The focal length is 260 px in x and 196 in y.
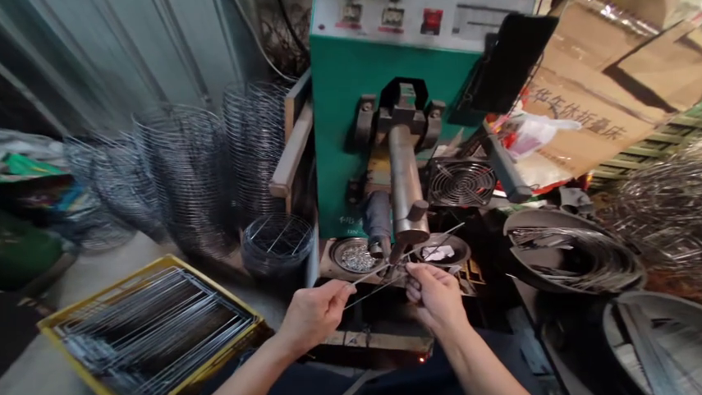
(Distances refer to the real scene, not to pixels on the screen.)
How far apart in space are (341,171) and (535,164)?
0.660 m

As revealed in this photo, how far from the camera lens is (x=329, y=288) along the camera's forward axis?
31.4cm

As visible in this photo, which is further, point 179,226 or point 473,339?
point 179,226

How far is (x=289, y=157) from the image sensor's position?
0.457 metres

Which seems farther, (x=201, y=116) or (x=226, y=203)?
(x=226, y=203)

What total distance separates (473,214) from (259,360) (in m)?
0.914

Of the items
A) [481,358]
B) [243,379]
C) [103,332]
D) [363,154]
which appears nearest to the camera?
[243,379]

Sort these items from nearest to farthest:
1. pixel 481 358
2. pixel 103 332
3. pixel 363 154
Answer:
pixel 481 358 < pixel 363 154 < pixel 103 332

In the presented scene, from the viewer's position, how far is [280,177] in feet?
1.368

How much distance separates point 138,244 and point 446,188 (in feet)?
4.319

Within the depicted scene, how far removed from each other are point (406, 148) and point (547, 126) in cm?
40.6

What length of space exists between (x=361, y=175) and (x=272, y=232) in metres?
0.376

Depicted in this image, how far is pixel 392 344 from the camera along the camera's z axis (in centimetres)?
74.7

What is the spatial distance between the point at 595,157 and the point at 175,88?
5.542 feet

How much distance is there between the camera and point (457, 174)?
60.5 centimetres

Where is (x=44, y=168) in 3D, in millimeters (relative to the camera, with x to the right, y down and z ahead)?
(-1340, -160, 1181)

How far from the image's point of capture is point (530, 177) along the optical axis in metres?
0.825

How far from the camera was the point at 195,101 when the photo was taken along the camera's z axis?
121.1cm

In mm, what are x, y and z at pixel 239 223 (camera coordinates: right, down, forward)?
(-456, 140, 1047)

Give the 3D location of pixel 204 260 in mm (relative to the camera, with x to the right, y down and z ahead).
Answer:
(-656, 371, 1122)

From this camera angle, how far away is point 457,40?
0.445m

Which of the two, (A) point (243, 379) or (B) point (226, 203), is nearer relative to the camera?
(A) point (243, 379)

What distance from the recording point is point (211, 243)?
3.310ft
